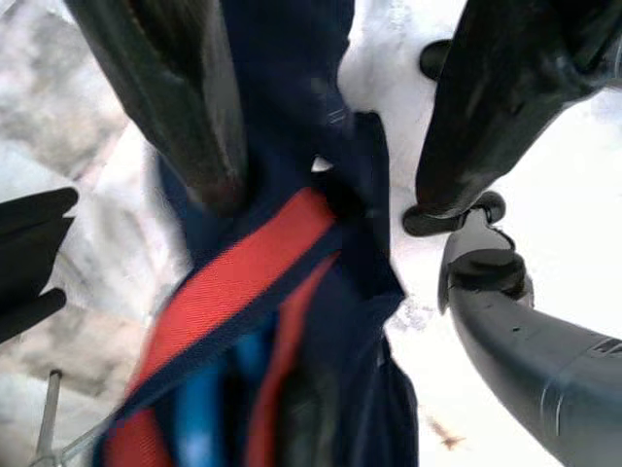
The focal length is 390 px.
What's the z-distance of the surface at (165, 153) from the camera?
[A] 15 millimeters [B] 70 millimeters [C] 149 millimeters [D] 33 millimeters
B
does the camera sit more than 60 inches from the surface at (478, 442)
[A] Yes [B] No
B
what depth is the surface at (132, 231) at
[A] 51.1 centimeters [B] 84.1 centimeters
B
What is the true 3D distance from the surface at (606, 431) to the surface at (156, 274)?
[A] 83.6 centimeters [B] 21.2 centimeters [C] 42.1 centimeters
A
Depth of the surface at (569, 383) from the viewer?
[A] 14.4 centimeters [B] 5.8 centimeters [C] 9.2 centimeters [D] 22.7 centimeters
D
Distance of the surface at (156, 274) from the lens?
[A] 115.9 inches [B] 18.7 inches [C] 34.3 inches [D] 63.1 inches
C
